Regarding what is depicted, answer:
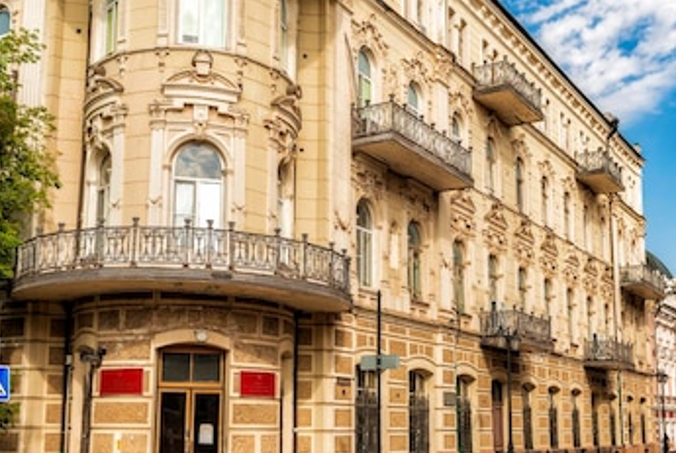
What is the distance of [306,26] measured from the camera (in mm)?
25913

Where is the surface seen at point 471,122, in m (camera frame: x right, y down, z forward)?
(4.67, -3.65, 34.94)

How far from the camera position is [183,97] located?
21541 mm

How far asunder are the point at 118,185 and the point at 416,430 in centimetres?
1223

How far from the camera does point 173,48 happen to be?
21.7 metres

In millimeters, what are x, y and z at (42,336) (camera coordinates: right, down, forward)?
(-6553, 2425, 22064)

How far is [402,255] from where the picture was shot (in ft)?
95.9

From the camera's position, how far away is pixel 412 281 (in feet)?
99.0

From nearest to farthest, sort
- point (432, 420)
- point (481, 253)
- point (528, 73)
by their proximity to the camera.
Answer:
point (432, 420) → point (481, 253) → point (528, 73)

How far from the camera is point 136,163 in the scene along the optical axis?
21389mm

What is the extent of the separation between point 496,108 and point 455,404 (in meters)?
11.4

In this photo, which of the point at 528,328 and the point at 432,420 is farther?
the point at 528,328

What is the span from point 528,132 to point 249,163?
2128 centimetres

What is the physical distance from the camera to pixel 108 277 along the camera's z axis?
19.7 meters

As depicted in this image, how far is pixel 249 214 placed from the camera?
21.8m

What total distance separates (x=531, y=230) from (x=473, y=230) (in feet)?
22.6

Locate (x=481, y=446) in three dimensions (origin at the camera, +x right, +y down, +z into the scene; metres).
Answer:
(4.65, 7.12, 33.05)

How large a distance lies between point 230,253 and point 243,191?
75.8 inches

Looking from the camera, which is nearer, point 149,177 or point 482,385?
point 149,177

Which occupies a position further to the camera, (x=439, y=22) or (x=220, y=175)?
(x=439, y=22)

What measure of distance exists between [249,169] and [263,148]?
0.73 meters

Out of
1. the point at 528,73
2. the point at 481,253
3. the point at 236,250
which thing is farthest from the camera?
the point at 528,73

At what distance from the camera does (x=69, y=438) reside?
21.8m
